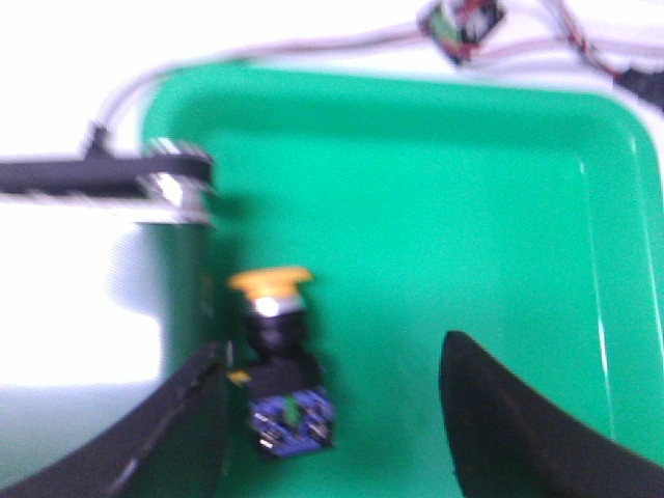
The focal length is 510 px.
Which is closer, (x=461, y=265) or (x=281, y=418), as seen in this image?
(x=281, y=418)

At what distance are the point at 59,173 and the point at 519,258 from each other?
0.226 metres

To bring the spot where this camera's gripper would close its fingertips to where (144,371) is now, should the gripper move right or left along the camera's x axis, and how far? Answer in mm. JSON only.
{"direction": "left", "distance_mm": 67}

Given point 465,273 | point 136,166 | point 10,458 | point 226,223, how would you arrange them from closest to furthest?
point 10,458, point 136,166, point 226,223, point 465,273

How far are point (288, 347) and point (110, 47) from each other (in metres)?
0.175

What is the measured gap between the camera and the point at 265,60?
27.1 centimetres

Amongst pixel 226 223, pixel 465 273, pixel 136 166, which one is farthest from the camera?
pixel 465 273

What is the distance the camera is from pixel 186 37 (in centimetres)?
26.6

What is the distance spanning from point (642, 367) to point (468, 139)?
147 mm

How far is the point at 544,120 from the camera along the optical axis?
10.70 inches

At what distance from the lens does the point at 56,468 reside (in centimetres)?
6.9

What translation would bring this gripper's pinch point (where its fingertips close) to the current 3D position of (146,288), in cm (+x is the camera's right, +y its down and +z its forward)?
(-6.8, -1.4, 6.3)

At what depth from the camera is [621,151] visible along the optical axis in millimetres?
276

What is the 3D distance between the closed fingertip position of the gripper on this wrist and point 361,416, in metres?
0.144

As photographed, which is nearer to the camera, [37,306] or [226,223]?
[37,306]

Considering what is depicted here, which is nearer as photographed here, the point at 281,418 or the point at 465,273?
the point at 281,418

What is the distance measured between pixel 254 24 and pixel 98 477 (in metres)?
0.254

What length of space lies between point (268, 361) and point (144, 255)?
0.073 metres

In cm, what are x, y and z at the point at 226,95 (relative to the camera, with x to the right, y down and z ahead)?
(-5.2, -6.7, 24.2)

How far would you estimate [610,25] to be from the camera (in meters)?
0.315

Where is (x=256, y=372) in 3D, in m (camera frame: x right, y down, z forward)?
(-0.034, 0.057, 0.215)

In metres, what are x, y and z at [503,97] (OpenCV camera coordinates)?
(0.086, -0.073, 0.263)

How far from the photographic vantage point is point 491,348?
0.267m

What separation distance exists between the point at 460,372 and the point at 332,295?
0.153 metres

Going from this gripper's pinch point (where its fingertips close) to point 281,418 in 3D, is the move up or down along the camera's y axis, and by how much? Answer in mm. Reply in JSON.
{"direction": "down", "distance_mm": 44}

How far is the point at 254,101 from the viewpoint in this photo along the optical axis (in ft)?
0.808

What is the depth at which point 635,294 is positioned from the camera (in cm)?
26.5
